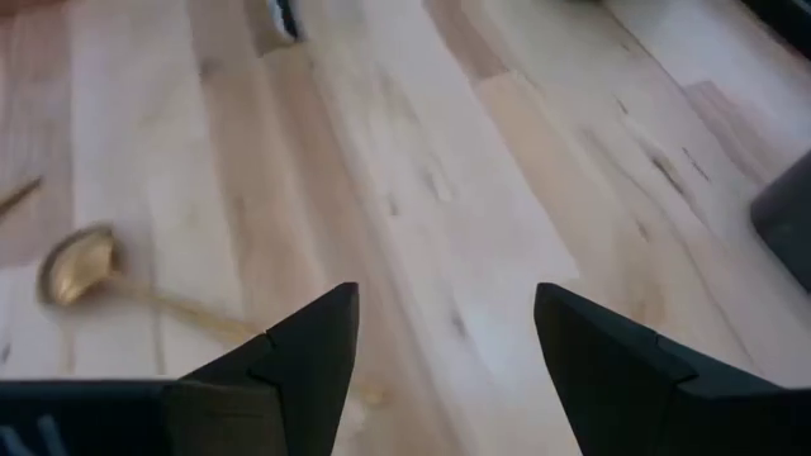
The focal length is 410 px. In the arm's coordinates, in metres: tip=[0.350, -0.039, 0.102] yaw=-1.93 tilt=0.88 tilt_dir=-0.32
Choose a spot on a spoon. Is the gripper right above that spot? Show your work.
Spoon: pixel (77, 267)
Where the gripper would land: (445, 372)
Offset right in the picture: about -0.194 m
Offset up in the picture: about 0.050 m
Picture right, in the arm's axes = (cos(yaw), sin(yaw)) = (cos(-1.93), sin(-1.93)) = (-0.352, -0.936)
Picture up, in the arm's axes = (-sin(yaw), cos(yaw)) = (0.936, -0.352)
Move = offset right * picture right + offset up * picture up = -0.194 * (-0.352, -0.936) + 0.050 * (0.936, -0.352) = (0.115, 0.164) m
Goal = tip + move = (0.350, -0.039) + (0.115, 0.164) = (0.465, 0.125) m
Length of the move = sqrt(0.115^2 + 0.164^2) = 0.200 m
Lined up (within 0.02 m)? 0.200 >= 0.02, so no
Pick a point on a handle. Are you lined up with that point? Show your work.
Handle: pixel (232, 329)
Where the gripper would land: (445, 372)
Offset right in the picture: about -0.109 m
Offset up in the picture: about 0.021 m
Picture right, in the arm's axes = (cos(yaw), sin(yaw)) = (cos(-1.93), sin(-1.93)) = (-0.352, -0.936)
Picture up, in the arm's axes = (-sin(yaw), cos(yaw)) = (0.936, -0.352)
Move = offset right * picture right + offset up * picture up = -0.109 * (-0.352, -0.936) + 0.021 * (0.936, -0.352) = (0.058, 0.095) m
Goal = tip + move = (0.350, -0.039) + (0.058, 0.095) = (0.408, 0.056) m
Length of the move = sqrt(0.058^2 + 0.095^2) = 0.111 m
Lined up (within 0.02 m)? 0.111 >= 0.02, so no
